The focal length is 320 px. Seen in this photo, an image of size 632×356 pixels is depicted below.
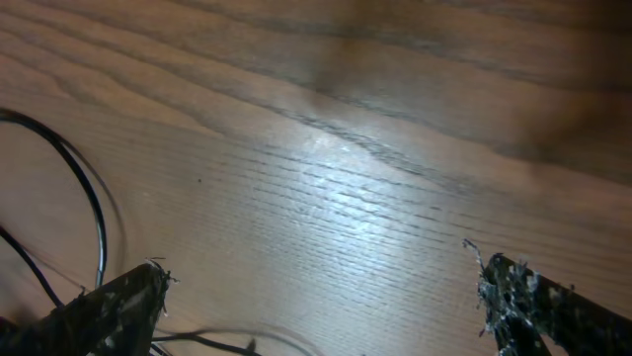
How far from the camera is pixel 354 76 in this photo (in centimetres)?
11.9

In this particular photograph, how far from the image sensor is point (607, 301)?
4.98 inches

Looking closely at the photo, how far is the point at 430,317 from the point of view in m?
0.164

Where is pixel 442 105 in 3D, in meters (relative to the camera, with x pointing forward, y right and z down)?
(0.113, 0.046, -0.025)

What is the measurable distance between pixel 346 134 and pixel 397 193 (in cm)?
3.3

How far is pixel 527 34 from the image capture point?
9.5 centimetres

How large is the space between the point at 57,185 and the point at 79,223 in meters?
0.034

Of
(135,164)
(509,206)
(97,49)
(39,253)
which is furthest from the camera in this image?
(39,253)

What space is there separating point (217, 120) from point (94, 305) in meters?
0.099

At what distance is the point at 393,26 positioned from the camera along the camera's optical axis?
0.351 ft

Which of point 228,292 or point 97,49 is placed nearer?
point 97,49

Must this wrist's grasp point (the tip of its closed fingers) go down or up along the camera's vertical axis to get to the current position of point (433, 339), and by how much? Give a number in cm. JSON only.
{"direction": "down", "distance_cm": 5.3}

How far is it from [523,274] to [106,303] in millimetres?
100

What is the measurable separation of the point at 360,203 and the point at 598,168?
8.5 centimetres

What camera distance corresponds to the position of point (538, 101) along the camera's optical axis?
10.2 cm

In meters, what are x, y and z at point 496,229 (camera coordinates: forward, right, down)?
(0.129, 0.074, 0.021)

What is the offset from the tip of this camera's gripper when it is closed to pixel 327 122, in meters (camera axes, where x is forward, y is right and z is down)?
(0.037, 0.006, -0.057)

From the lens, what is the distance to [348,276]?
0.170 metres

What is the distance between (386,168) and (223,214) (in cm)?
9.7

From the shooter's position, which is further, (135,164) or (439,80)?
(135,164)

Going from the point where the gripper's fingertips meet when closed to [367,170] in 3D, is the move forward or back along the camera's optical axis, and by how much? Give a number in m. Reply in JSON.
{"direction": "forward", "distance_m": 0.041}

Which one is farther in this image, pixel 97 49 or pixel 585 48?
pixel 97 49

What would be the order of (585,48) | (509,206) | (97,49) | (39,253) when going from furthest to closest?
(39,253), (97,49), (509,206), (585,48)

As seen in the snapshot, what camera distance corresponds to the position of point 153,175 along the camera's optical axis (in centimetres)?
18.7

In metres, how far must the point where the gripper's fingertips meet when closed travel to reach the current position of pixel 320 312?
0.109

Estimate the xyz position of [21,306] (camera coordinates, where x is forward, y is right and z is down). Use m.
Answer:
(0.389, -0.357, 0.158)

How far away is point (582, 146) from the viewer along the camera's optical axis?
4.10 inches
